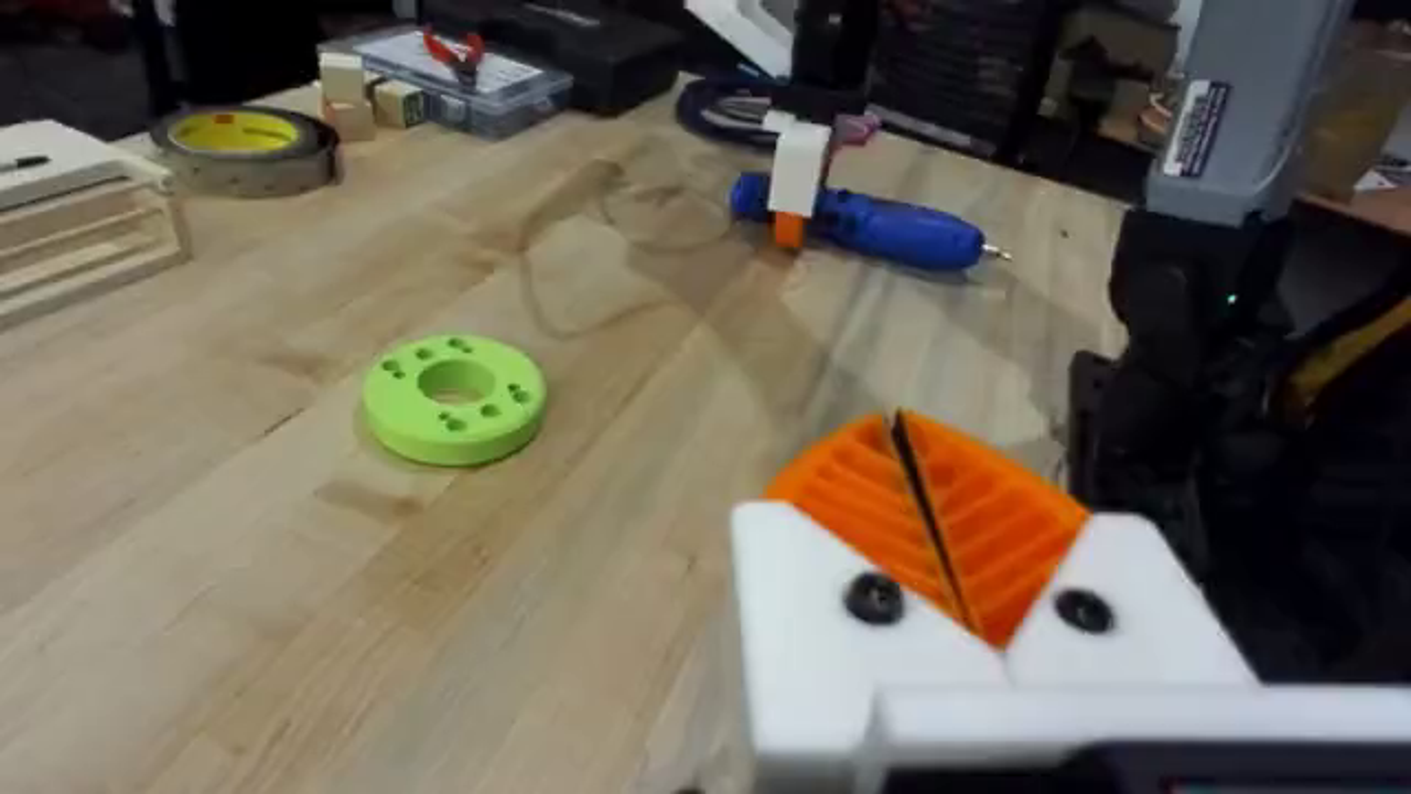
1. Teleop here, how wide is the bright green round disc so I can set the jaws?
9 cm
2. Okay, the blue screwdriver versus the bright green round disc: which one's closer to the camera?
the bright green round disc
